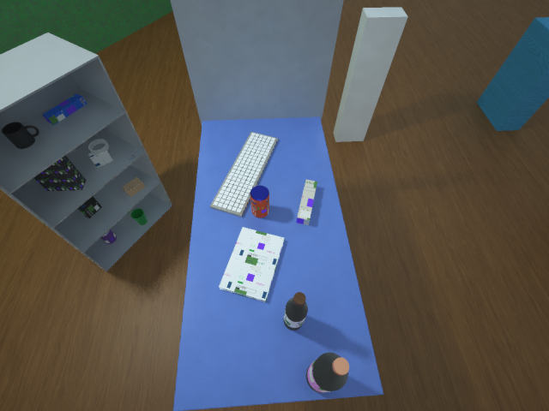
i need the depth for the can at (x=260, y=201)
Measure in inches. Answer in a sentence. I'd estimate 39.7 inches.
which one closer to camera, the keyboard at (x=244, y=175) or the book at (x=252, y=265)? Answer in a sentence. The book is the nearer one.
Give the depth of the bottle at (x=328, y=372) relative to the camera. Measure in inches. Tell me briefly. About 24.4 inches.
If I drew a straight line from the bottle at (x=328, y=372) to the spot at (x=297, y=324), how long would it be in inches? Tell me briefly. approx 7.8 inches
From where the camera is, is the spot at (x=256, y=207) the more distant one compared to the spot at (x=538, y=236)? no
